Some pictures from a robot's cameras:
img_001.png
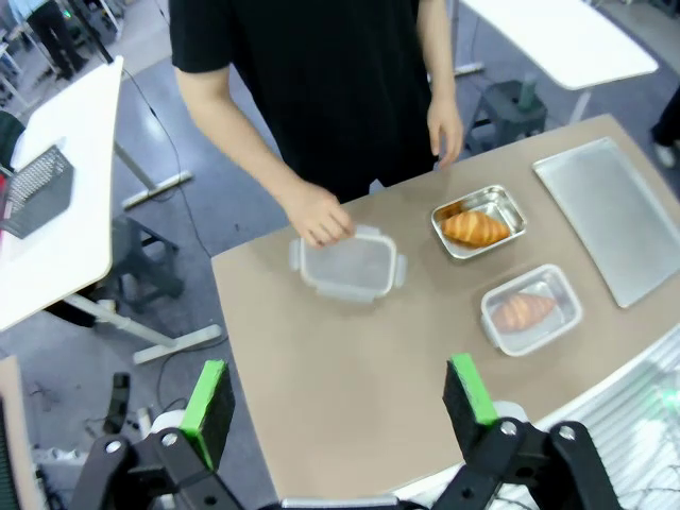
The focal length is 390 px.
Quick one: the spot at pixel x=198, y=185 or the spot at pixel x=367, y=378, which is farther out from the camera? The spot at pixel x=198, y=185.
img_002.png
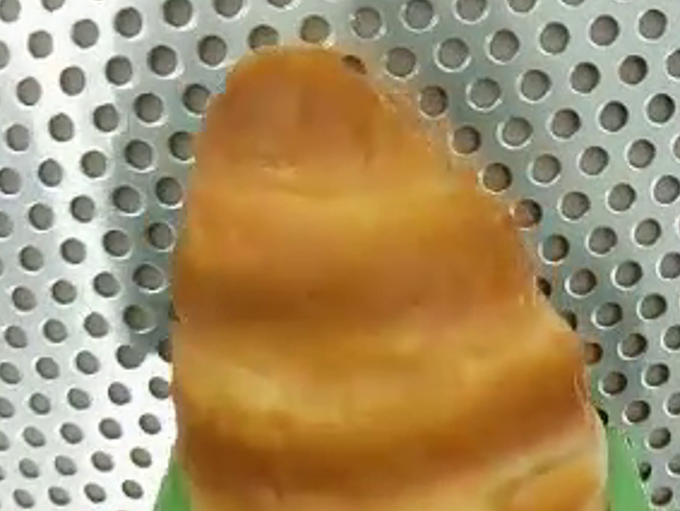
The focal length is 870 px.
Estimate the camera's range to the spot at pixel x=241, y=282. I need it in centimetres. 10.1 centimeters.
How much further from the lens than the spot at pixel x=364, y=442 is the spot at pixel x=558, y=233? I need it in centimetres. 4.3 centimeters.
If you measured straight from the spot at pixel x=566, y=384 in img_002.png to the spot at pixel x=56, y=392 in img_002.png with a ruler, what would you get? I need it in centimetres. 9.5 centimeters.
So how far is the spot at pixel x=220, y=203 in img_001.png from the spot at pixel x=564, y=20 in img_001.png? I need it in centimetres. 189.9 centimeters.
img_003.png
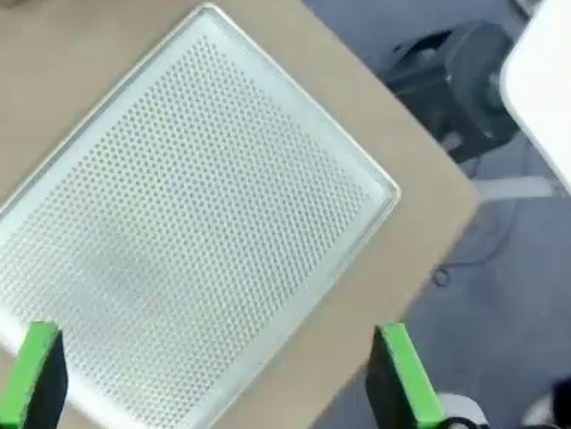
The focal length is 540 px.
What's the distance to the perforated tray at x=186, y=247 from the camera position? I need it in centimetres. 54.1 centimeters.
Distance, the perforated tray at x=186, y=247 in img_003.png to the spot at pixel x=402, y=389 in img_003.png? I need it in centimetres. 44.8 centimeters.
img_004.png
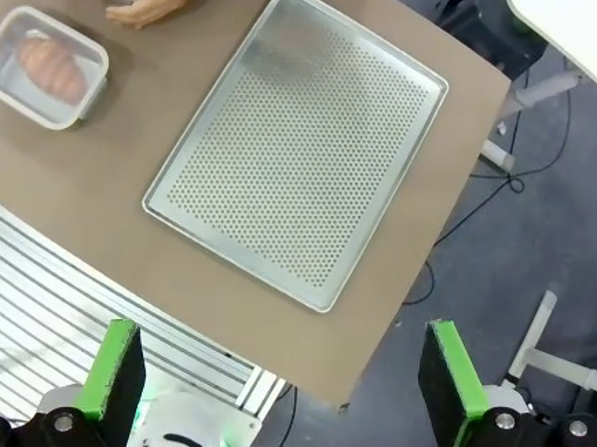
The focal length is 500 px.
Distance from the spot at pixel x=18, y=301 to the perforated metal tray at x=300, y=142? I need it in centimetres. 56.1 centimeters.
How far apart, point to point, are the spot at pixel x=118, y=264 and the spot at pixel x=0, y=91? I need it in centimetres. 30.3 centimeters.
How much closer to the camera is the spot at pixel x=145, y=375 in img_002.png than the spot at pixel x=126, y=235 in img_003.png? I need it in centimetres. 37.0 centimeters.
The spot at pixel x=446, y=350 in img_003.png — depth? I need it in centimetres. 168.9 centimeters.
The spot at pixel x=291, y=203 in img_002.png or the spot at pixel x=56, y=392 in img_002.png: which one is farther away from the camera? The spot at pixel x=56, y=392 in img_002.png.
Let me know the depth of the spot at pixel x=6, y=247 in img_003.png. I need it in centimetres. 48.4 centimeters.
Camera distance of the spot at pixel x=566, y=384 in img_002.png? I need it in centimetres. 10.6 centimeters.
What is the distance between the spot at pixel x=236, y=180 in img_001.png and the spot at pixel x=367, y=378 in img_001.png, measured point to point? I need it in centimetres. 165.3 centimeters.
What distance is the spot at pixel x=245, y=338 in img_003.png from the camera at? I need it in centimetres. 56.1 centimeters.
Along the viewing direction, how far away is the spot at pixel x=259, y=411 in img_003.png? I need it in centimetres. 56.7 centimeters.
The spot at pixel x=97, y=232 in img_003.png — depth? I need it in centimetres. 51.3 centimeters.
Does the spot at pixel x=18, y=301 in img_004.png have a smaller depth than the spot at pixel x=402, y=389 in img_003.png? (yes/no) No.
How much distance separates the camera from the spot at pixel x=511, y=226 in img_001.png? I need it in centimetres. 78.5 centimeters.
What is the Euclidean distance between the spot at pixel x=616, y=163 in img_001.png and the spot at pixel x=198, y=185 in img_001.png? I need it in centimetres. 204.0 centimeters.
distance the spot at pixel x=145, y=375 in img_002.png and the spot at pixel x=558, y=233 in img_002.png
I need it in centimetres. 7.6 centimeters.
